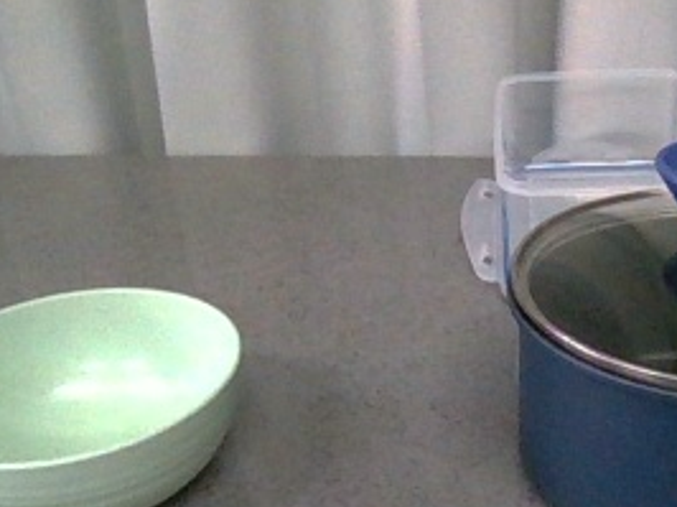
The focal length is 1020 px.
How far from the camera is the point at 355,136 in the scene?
80.6 centimetres

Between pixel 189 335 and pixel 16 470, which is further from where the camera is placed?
pixel 189 335

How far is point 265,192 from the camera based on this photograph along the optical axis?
28.96 inches

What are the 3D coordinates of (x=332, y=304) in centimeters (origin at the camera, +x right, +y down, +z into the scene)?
(-0.2, 2.9, 57.4)

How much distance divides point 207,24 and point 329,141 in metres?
0.123

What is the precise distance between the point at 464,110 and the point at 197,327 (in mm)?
367

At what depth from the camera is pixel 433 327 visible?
54.0 centimetres

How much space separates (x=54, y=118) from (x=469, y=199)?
340 mm

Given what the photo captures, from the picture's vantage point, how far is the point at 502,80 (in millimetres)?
684

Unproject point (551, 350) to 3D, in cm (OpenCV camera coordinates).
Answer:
(7.4, 3.4, 34.9)

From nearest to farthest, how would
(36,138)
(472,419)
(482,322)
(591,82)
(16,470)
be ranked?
(16,470), (472,419), (482,322), (591,82), (36,138)

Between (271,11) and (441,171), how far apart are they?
16.9 cm

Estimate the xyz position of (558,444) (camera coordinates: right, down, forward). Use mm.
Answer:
(83, 72, 371)

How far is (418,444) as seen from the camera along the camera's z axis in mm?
447

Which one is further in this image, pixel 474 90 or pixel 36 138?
pixel 36 138

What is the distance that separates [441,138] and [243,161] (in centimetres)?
15.1

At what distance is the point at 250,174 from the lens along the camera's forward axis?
768 millimetres

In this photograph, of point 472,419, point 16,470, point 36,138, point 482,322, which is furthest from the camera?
point 36,138

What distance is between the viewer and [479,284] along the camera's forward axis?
1.912 feet

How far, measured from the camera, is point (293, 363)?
51.9cm

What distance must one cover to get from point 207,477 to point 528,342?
0.156 meters

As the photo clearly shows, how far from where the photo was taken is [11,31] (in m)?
0.790

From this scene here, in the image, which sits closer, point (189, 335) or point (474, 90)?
point (189, 335)
